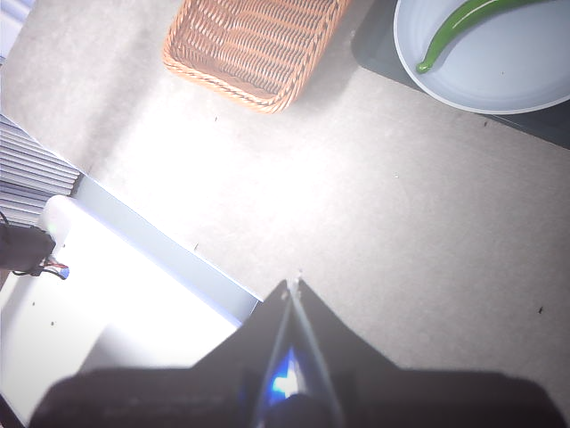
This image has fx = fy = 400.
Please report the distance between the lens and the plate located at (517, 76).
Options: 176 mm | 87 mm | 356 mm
356 mm

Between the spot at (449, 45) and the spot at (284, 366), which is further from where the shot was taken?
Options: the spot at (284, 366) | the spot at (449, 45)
the spot at (449, 45)

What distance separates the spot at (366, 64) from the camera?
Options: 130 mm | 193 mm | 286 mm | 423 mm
423 mm

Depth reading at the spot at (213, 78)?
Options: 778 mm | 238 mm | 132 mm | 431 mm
431 mm

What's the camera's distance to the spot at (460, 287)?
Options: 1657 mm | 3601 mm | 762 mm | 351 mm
351 mm

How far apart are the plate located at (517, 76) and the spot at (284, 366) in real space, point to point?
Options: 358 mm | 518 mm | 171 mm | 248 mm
358 mm

